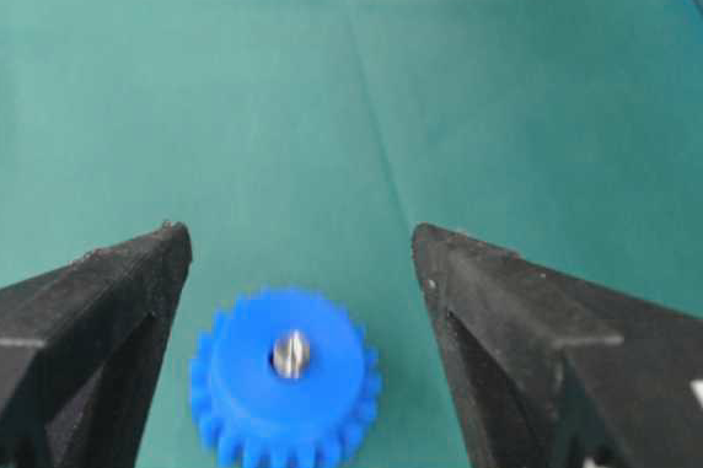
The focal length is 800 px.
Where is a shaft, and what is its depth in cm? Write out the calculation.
Pixel: (291, 353)
Endpoints: (290, 332), (290, 378)
Span in pixels = 378 − 332 = 46 px
Physical span ≈ 1.5 cm
Depth = focal length × physical span / span in pixels = 800 × 1.5 / 46 = 26.1 cm
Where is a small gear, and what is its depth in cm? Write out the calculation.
Pixel: (286, 397)
Endpoints: (191, 381), (380, 381)
Span in pixels = 380 − 191 = 189 px
Physical span ≈ 6.2 cm
Depth = focal length × physical span / span in pixels = 800 × 6.2 / 189 = 26.2 cm
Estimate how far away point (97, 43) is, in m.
0.370
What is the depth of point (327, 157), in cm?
34.8
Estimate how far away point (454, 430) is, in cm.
29.1
